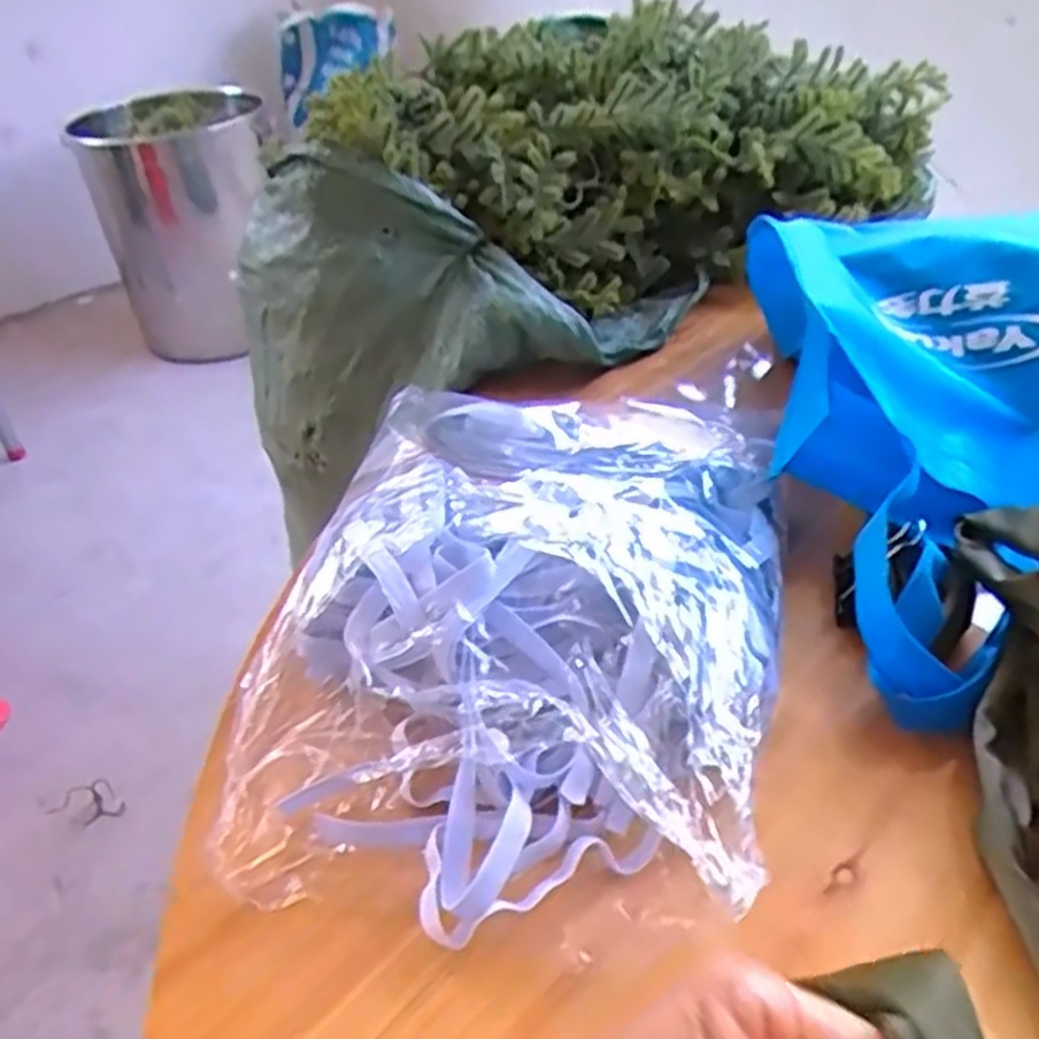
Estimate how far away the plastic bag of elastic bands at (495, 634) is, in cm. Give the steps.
Edges: (242, 678), (777, 674)
Actual span ≈ 28.5 cm
Span in the image = √((777 − 242)² + (678 − 674)²) = 535 px
Focal length ≈ 880 px
Distance = focal length × actual span / span in the image = 880 × 28.5 / 535 = 46.9 cm
